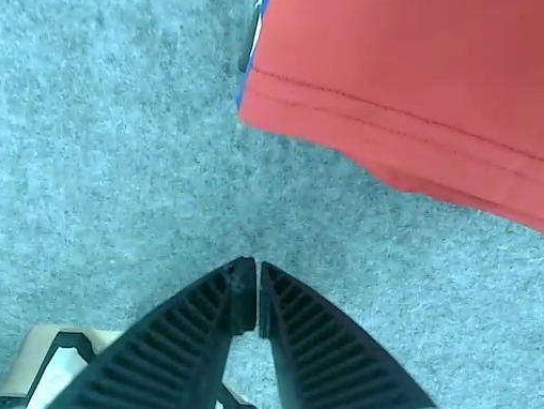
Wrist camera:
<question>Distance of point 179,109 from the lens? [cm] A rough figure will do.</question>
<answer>20 centimetres</answer>
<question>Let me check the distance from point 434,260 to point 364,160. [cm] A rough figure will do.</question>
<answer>9 centimetres</answer>
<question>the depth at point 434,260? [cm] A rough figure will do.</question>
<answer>23 centimetres</answer>
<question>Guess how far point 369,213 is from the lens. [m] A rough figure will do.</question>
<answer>0.22 metres</answer>
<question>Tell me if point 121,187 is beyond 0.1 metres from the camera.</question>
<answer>Yes</answer>
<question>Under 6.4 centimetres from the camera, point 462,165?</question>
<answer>No</answer>
